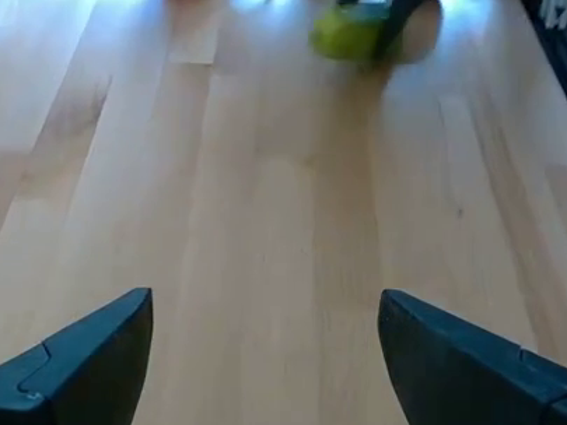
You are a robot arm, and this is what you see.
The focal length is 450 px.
Point x=95, y=224 appears at a camera distance of 327 millimetres.
The distance from point x=374, y=292 to point x=28, y=104 is 340 millimetres.
Between point x=347, y=130 and point x=417, y=413, the lens is nearest to point x=417, y=413.
The z-distance from the camera to point x=541, y=158 is 404 millimetres.
Point x=28, y=104 appears at a camera distance of 392 millimetres.
